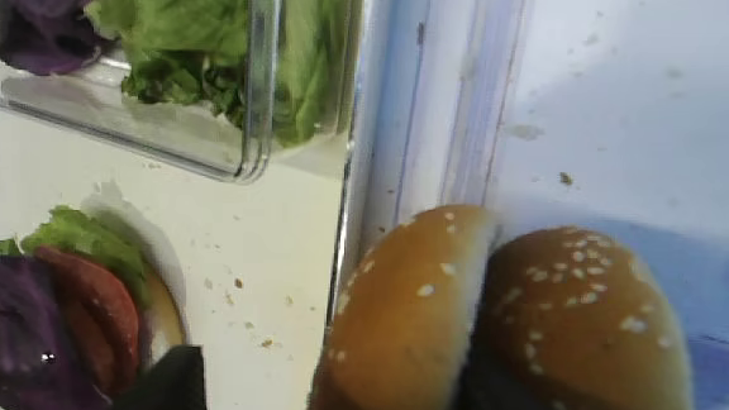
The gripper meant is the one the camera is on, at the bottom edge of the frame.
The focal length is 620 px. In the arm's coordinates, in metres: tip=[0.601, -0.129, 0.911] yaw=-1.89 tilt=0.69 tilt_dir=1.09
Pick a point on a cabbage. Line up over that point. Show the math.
Cabbage: pixel (13, 349)
Where the gripper would land: (507, 274)
Offset right in the image ≈ -0.169 m
Offset up in the image ≈ -0.052 m
Image right, in the arm's axes = (cos(yaw), sin(yaw)) = (cos(-1.89), sin(-1.89)) = (-0.314, -0.949)
Image up, in the arm's axes = (-sin(yaw), cos(yaw)) = (0.949, -0.314)
Move = offset right · image right + offset up · image up = -0.169 · (-0.314, -0.949) + (-0.052) · (0.949, -0.314) = (0.004, 0.177) m
New position = tip + move = (0.601, -0.129) + (0.004, 0.177) = (0.605, 0.048) m
Length of the move = √(0.004² + 0.177²) = 0.177 m
Lined up before moving (within 0.02 m)? 0.177 ≥ 0.02, so no
